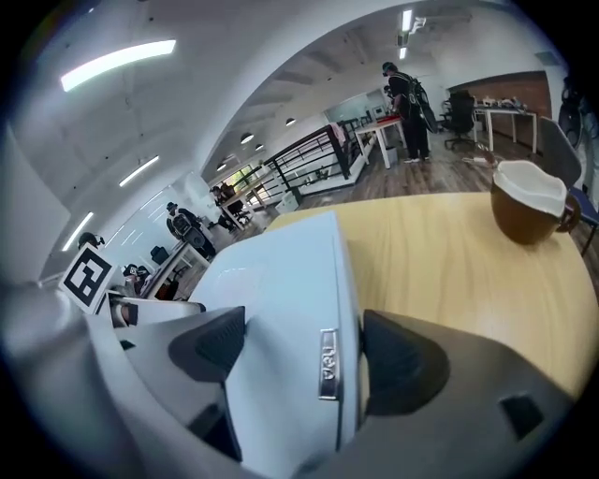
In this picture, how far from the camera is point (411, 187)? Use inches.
Roughly 56.2 inches.
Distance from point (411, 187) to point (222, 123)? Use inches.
The distance is about 150.8 inches.
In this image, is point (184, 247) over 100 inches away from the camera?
No
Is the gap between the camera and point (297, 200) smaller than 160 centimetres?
No
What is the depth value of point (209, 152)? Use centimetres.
Estimated at 323.7 centimetres.
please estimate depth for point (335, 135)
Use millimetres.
1886 millimetres from the camera.
